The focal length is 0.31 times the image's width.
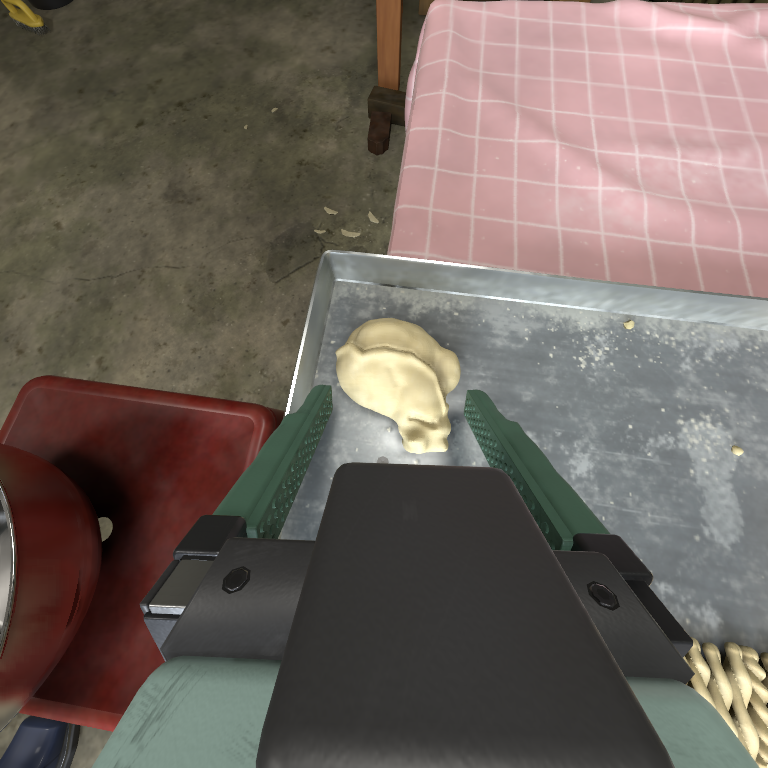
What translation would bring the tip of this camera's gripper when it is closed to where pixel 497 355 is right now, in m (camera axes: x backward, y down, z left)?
(-0.044, -0.032, -0.079)

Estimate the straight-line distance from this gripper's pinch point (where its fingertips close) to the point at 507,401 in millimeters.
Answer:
90

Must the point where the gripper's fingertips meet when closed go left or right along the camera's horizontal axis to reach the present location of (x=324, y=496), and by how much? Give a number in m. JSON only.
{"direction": "left", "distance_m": 0.050}

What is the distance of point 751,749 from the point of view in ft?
0.48

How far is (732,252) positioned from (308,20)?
178.1 centimetres

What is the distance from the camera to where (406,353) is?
179 millimetres

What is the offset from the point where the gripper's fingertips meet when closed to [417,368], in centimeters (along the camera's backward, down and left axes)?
(-1.2, -2.0, -1.3)

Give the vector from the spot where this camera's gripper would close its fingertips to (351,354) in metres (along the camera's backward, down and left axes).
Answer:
(-0.016, -0.029, 0.031)

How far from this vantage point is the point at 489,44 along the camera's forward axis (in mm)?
311

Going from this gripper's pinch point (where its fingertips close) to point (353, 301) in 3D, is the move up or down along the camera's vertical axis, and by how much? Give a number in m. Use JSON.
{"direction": "up", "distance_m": 0.078}

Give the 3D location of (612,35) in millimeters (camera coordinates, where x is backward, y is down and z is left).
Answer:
(-313, -399, -261)

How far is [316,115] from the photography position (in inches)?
39.40

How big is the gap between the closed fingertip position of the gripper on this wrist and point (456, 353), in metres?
0.07

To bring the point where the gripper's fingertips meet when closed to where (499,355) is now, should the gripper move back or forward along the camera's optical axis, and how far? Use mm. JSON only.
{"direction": "forward", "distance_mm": 44}

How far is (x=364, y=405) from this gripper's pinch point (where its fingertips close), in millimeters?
31

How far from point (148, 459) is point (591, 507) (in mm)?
414

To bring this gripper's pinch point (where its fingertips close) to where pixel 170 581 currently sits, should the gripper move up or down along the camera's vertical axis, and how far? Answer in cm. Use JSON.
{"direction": "down", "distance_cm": 3.2}

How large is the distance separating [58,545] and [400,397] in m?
0.26

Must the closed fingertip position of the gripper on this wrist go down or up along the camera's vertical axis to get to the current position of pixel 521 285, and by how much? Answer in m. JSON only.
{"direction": "up", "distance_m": 0.084}

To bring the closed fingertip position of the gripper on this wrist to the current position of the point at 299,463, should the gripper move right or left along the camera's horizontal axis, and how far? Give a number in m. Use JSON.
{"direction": "left", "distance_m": 0.042}
